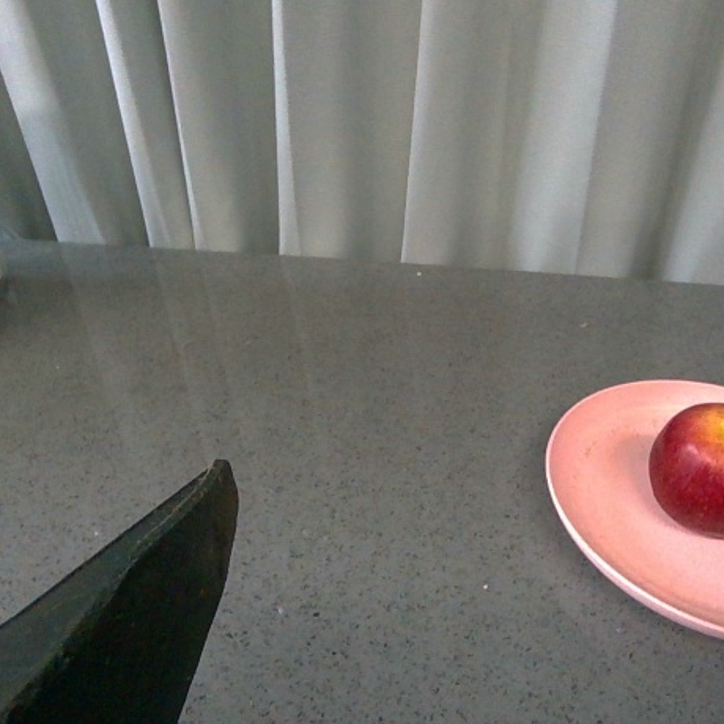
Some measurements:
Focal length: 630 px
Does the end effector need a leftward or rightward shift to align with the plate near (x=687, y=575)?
right
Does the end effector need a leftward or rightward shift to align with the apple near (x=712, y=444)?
right
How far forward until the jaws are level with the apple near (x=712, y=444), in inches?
8.4
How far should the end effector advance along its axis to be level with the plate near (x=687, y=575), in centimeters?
17.8
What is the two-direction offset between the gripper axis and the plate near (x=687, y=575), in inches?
right 5.8, then down 9.0
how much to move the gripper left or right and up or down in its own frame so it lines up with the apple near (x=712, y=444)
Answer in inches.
right 6.3, then down 6.2
